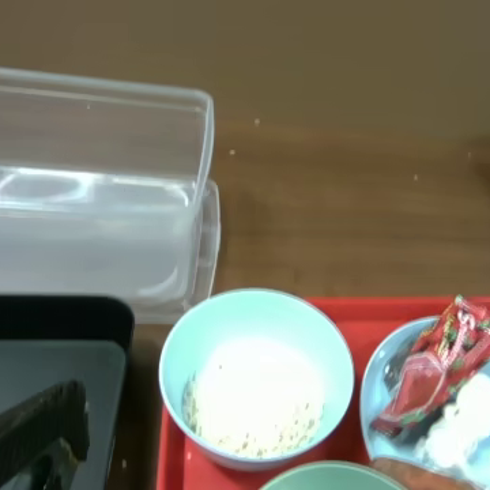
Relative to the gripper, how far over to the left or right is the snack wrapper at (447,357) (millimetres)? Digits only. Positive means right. +104
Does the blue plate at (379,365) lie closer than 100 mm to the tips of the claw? Nope
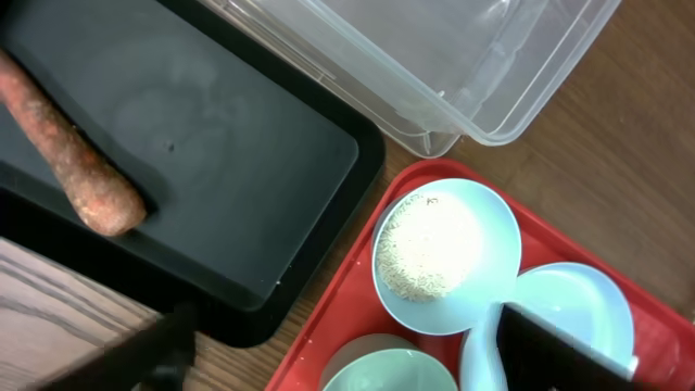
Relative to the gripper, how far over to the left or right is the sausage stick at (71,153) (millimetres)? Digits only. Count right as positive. -177
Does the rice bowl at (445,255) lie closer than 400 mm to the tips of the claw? Yep
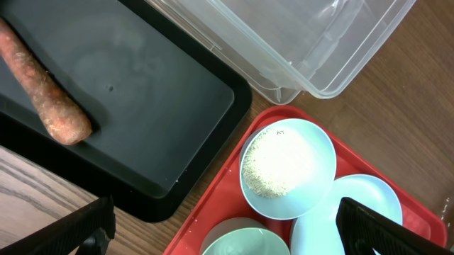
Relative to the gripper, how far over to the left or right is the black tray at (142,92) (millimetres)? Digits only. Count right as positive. -96
